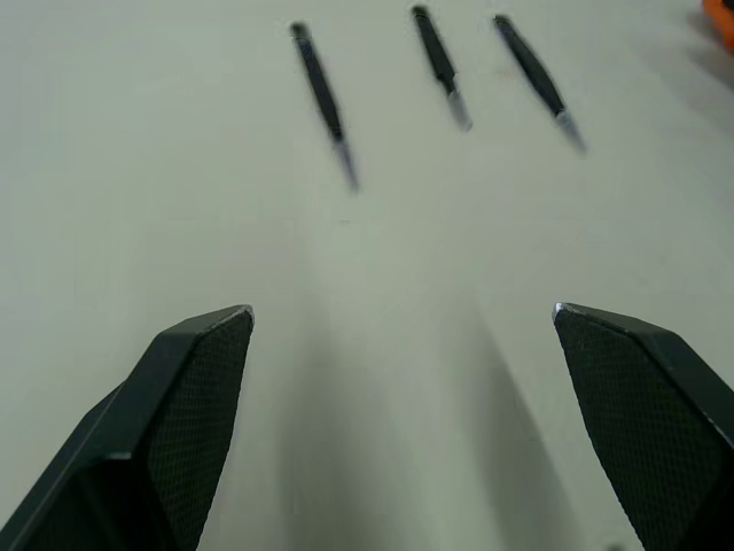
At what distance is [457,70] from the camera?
226mm

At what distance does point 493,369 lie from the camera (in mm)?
132

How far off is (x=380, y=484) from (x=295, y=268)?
72mm

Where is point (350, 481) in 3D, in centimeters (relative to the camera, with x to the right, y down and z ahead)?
(-0.4, 5.2, 11.3)

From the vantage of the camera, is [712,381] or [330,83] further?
[330,83]

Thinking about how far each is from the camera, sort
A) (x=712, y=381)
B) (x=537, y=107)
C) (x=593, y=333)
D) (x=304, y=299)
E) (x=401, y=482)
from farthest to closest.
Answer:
(x=537, y=107) → (x=304, y=299) → (x=401, y=482) → (x=593, y=333) → (x=712, y=381)

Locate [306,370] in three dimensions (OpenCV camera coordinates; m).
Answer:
(-0.017, 0.027, 0.129)

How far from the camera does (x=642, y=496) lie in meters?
0.07

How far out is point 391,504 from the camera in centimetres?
11.1

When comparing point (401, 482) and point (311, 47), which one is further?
point (311, 47)

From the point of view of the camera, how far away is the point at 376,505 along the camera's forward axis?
4.36 inches

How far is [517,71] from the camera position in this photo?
0.751 ft

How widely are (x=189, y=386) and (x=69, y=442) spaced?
0.053 feet

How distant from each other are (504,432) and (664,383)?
0.06m

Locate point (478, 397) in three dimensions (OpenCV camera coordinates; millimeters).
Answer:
(32, 35, 127)

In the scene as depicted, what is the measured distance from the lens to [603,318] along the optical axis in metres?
0.08

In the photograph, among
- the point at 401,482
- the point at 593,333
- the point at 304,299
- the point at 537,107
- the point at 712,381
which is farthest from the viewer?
the point at 537,107

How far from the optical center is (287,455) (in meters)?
0.12

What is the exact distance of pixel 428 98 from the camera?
211mm

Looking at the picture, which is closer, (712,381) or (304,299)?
(712,381)

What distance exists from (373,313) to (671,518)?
0.09m

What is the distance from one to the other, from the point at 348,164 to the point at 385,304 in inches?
2.62

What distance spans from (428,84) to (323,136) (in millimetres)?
64
